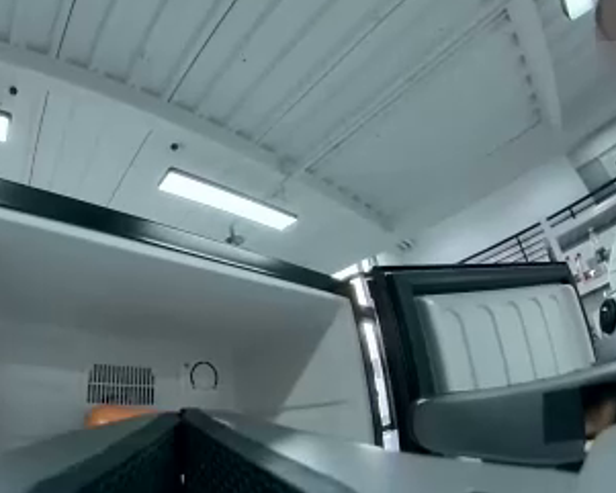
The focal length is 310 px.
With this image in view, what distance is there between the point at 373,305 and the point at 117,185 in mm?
2464

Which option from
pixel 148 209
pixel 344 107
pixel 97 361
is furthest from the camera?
pixel 148 209

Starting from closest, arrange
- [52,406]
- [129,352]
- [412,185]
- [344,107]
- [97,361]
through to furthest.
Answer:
1. [52,406]
2. [97,361]
3. [129,352]
4. [344,107]
5. [412,185]

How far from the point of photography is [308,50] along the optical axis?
173.9 cm

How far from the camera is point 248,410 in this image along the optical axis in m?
0.39

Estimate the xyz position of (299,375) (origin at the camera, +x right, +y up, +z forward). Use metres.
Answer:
(-0.003, -0.153, 0.363)

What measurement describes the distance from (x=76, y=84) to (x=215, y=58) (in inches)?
31.47

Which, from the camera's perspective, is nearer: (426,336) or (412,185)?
(426,336)

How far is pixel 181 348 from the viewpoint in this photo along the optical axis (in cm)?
37.0

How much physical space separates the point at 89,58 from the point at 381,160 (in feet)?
7.69

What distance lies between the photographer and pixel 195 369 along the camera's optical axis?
0.38 metres

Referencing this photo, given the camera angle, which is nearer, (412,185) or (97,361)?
(97,361)

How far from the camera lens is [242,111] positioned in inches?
77.90

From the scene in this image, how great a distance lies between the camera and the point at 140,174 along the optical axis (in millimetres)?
2142

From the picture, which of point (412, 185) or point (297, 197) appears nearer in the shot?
point (297, 197)

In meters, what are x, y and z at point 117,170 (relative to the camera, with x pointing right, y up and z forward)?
(-1.412, 0.625, 2.036)

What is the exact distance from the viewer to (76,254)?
0.16m

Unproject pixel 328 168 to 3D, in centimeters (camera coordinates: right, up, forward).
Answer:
(18.8, 65.4, 272.2)

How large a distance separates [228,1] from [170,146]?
1.05 m

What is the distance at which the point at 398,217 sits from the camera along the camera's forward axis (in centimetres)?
372.4

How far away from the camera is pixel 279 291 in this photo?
0.29 meters

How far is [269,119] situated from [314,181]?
0.73m

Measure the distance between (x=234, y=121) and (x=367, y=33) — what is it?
1.00 meters
